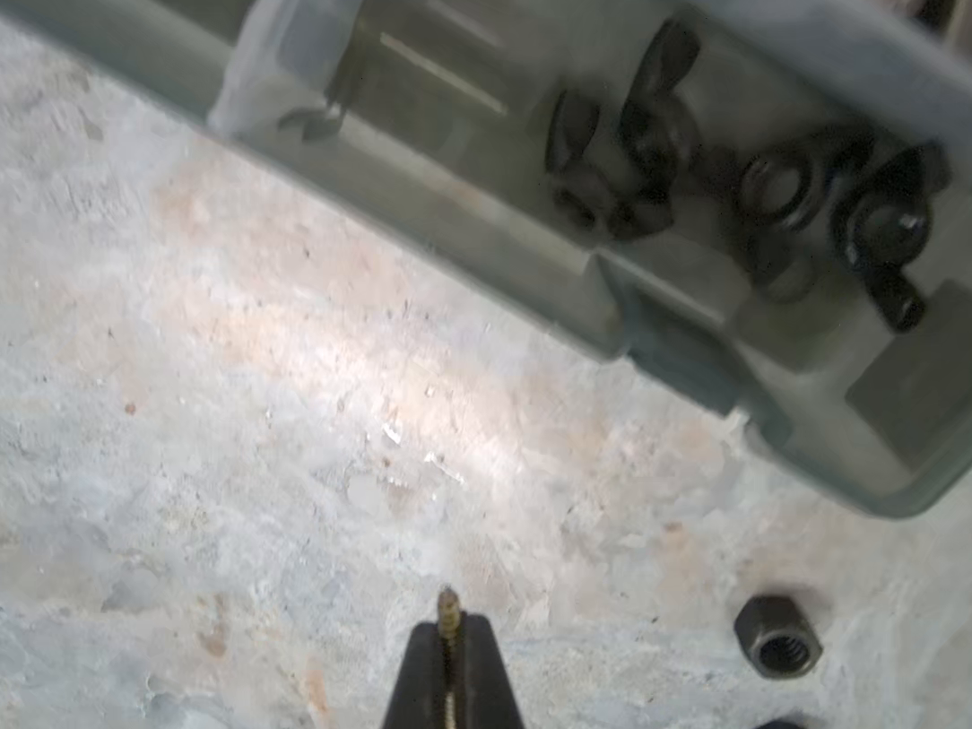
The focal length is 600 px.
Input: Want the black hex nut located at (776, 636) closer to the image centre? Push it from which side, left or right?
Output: right
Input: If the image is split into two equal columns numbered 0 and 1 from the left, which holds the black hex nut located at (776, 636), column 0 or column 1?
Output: column 1
